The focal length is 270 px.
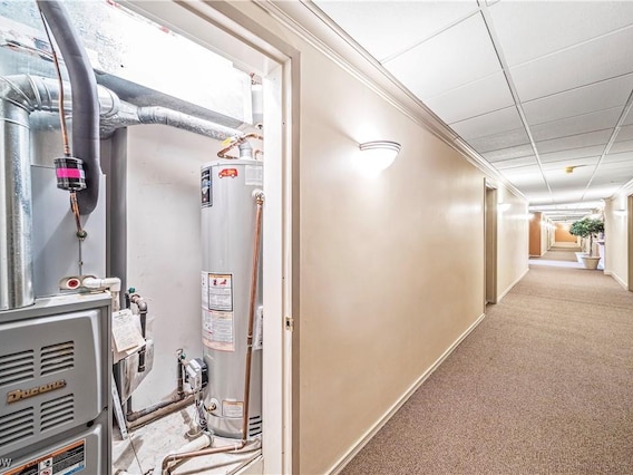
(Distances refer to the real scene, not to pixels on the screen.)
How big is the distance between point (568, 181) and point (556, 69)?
4.86 m

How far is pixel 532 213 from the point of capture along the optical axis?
13.2 meters

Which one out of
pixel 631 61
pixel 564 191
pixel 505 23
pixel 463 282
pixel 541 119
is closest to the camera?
pixel 505 23

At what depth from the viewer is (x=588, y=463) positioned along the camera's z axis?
1626mm

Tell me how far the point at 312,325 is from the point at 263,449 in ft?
2.16

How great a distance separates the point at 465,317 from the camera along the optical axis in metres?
3.45

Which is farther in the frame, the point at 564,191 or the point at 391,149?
the point at 564,191

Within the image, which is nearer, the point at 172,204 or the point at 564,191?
the point at 172,204

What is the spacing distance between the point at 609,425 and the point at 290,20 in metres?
3.16

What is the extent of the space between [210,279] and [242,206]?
1.64ft

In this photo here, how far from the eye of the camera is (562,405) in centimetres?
215

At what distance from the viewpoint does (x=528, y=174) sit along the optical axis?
15.7 ft

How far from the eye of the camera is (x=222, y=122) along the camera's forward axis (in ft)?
7.22

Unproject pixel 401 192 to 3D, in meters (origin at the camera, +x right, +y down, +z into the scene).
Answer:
(0.63, -0.34, 2.07)

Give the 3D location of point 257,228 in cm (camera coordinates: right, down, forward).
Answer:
(-35, -6, 158)

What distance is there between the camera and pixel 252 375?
5.45 feet

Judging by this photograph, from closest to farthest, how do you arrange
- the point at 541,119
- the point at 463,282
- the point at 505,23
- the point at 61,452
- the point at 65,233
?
the point at 61,452
the point at 65,233
the point at 505,23
the point at 541,119
the point at 463,282

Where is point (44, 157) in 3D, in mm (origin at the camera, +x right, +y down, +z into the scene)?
(-1316, -384, 1260)

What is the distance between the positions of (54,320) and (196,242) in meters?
1.28

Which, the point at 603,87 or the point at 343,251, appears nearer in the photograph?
the point at 343,251

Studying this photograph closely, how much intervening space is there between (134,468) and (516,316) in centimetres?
501

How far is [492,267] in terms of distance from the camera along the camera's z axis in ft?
16.6

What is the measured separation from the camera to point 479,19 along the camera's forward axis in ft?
4.24
